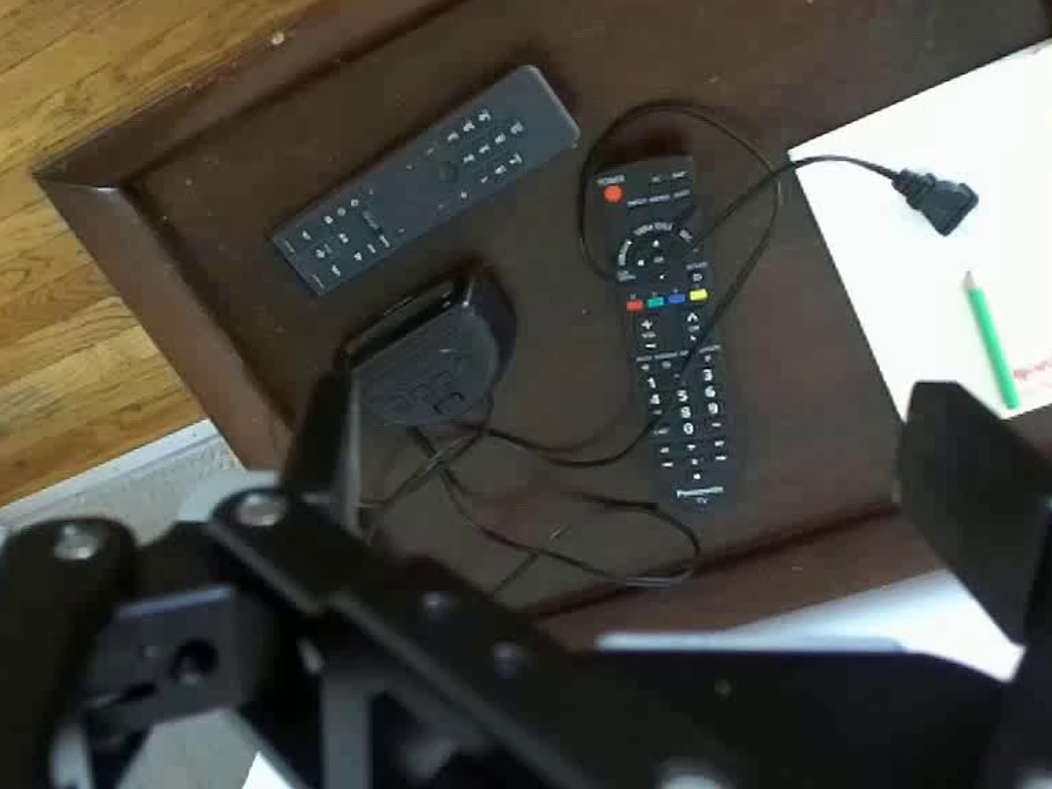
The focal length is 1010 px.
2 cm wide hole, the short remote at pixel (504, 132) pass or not no
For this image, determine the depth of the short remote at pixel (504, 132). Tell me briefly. The z-distance from the camera to the short remote at pixel (504, 132) is 48.7 cm.
